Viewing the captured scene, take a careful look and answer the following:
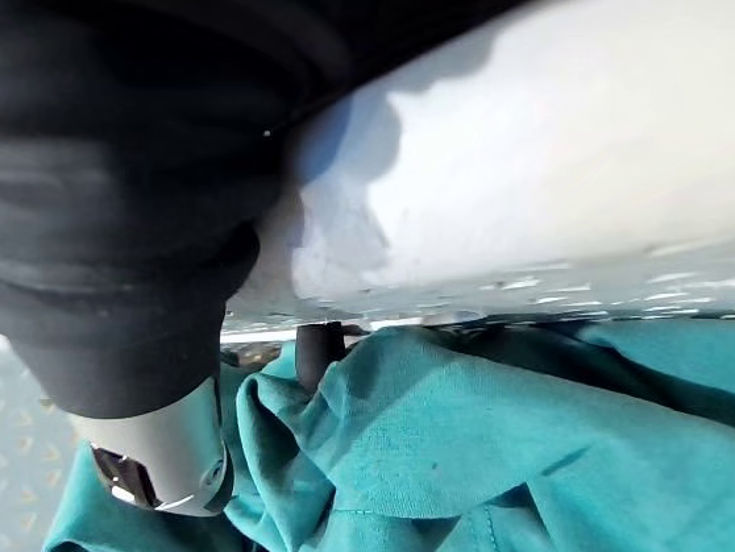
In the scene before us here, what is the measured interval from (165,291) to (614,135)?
57mm

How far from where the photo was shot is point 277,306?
8.5cm

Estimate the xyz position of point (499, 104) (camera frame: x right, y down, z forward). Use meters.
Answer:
(0.015, -0.020, 0.047)

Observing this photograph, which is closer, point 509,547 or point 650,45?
point 650,45

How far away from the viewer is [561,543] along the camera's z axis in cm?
10.4

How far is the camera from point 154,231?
0.05 meters

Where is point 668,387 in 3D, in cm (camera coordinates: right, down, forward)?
(8.5, 3.2, 11.0)

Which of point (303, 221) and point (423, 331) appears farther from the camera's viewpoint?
point (423, 331)

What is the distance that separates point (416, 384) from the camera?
10.5 cm

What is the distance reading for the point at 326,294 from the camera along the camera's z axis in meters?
0.07

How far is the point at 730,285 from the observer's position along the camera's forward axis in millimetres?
72

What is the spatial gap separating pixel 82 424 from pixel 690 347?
14.5 cm

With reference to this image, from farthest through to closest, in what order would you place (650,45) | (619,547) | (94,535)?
1. (94,535)
2. (619,547)
3. (650,45)

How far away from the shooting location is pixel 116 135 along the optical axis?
0.127 ft

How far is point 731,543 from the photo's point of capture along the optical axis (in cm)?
9.1

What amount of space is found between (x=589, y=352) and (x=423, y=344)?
0.05m

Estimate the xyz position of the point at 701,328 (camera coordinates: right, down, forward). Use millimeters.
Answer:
(92, 15, 108)

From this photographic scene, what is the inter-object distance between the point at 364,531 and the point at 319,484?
2.0cm

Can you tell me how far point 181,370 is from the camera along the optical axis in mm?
67

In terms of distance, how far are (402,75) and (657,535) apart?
12.3cm

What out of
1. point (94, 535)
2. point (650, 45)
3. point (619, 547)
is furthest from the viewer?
point (94, 535)

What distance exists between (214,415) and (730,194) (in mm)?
90
